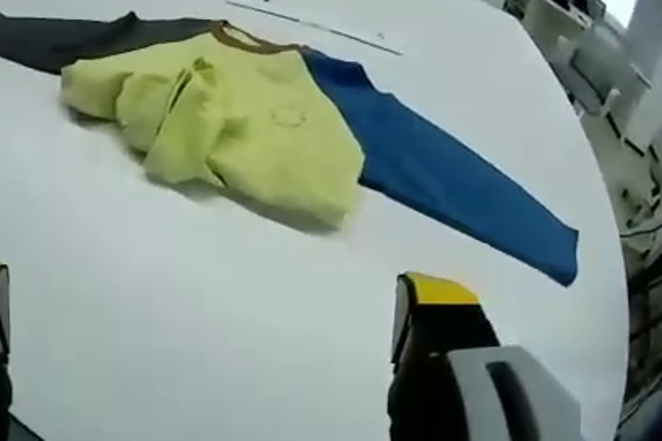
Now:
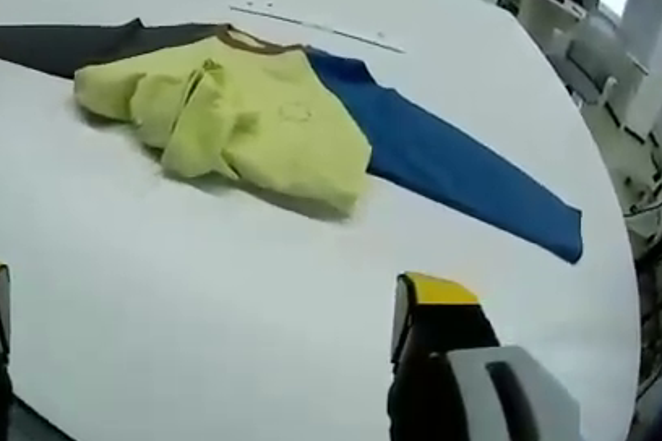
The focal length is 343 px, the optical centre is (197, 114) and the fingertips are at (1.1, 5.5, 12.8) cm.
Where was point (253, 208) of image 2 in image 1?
[239, 217]
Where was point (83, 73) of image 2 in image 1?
[70, 70]
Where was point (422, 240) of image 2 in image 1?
[412, 255]
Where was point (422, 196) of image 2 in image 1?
[414, 210]
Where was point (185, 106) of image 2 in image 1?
[172, 107]
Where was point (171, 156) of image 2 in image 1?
[153, 160]
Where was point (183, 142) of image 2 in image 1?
[167, 146]
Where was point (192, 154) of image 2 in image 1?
[176, 159]
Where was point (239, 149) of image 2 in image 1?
[225, 156]
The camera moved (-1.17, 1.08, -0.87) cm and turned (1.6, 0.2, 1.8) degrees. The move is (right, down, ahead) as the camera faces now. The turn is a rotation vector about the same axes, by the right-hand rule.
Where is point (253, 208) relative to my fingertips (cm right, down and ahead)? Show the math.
Same point in image 1: (239, 217)
Lens distortion: small
Without the rotation = (239, 217) rotated by (-1.6, -0.2, -1.8) degrees = (242, 226)
Parallax in y = 226 - 208 = 18 px
Pixels from centre = 226 - 114 = 112 px
Depth = (focal length * move down - pixels from centre * move ahead) / parallax = (343 * 1.08 - 112 * (-0.87)) / 18 = (370.44 - (-97.44)) / 18 = 467.88 / 18 = 26.0 cm
Right of the camera: about 4.4 cm
Down from the camera: about 7.3 cm
From the fingertips = (right, down, depth) - fingertips = (4.4, 7.3, 26.0) - (1.1, 5.5, 12.8) = (3.3, 1.8, 13.2) cm
Between the fingers? no
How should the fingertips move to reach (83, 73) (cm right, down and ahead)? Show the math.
Same point in image 1: (70, 70)
Lens distortion: too large to triangulate
Estimated depth: about 34.1 cm
Right of the camera: about -11.8 cm
Down from the camera: about -4.3 cm
From the fingertips = (right, down, depth) - fingertips = (-11.8, -4.3, 34.1) - (1.1, 5.5, 12.8) = (-12.9, -9.8, 21.3) cm
Between the fingers? no
